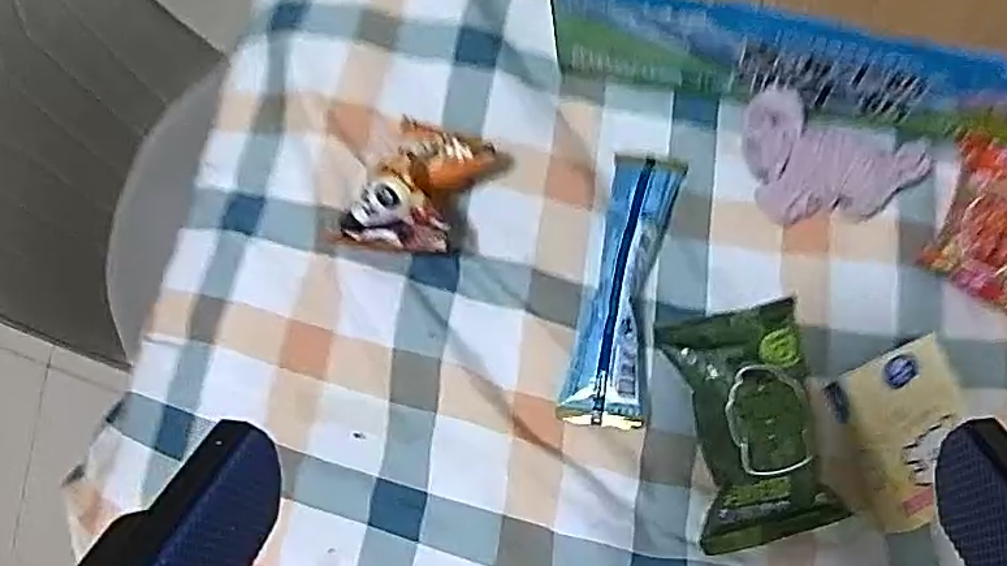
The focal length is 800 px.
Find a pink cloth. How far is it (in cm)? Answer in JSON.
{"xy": [820, 167], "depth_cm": 48.3}
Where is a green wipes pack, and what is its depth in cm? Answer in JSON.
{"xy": [740, 361], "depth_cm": 42.3}
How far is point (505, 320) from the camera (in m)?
0.442
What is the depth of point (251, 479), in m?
0.098
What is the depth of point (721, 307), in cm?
45.2
